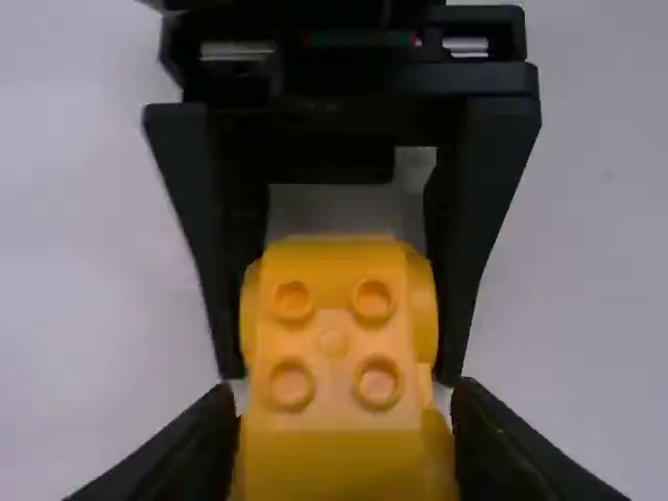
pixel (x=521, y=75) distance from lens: 103 mm
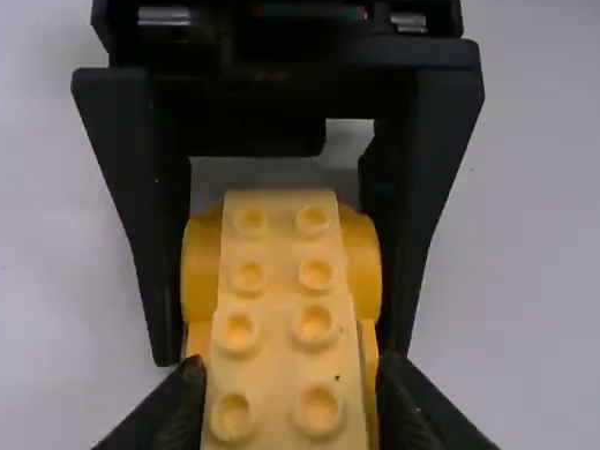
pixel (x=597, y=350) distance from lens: 147 mm
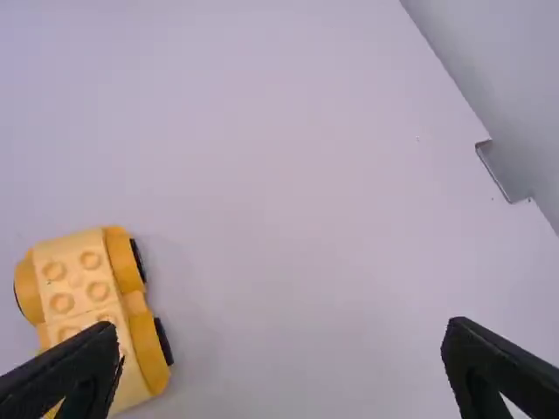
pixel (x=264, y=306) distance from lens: 219 mm
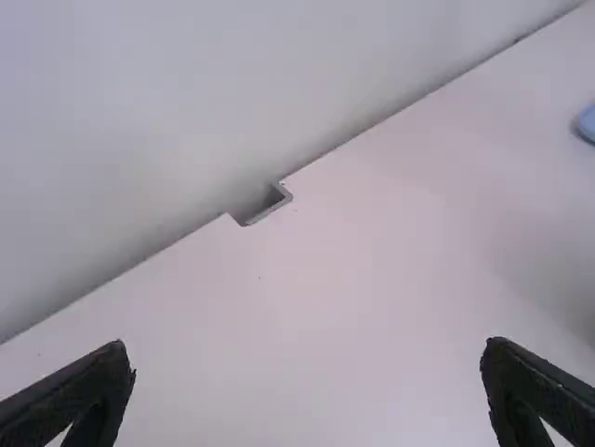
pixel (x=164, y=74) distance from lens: 282 mm
